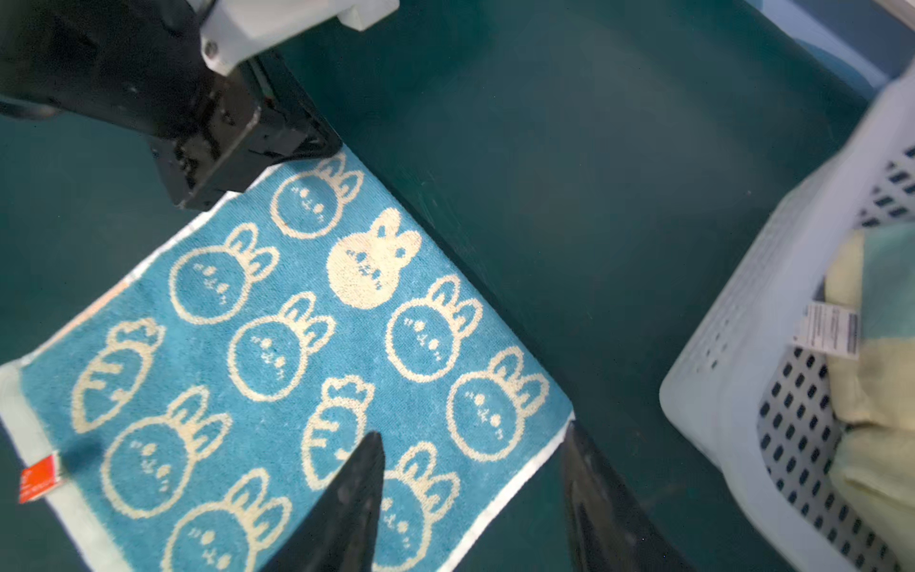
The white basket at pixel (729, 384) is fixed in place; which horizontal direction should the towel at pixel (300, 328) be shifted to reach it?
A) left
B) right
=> B)
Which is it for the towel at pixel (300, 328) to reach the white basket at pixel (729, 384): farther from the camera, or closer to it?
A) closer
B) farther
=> A)
